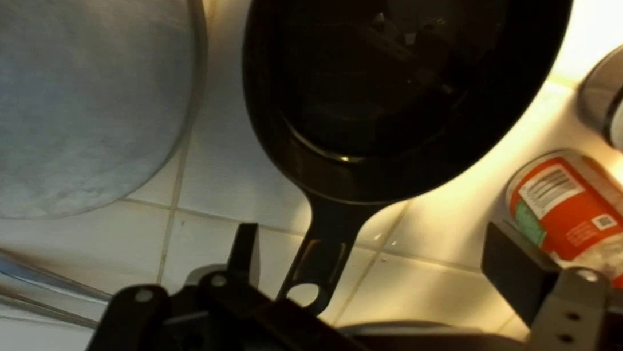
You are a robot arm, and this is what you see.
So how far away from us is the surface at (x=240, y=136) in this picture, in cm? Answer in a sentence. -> It's roughly 18.4 cm from the lens.
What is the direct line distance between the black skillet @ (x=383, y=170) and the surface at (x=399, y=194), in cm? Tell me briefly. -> Approximately 1.5 cm.
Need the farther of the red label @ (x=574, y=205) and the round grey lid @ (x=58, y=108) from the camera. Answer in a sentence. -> The red label is more distant.
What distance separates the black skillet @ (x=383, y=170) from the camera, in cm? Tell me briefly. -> Estimated at 17.3 cm.
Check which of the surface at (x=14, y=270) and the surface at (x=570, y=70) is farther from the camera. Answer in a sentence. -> The surface at (x=14, y=270) lies farther out.
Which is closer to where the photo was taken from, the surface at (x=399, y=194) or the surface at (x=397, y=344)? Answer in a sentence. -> That would be the surface at (x=397, y=344).
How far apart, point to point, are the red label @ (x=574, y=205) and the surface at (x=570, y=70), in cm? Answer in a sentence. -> It's about 5.5 cm.
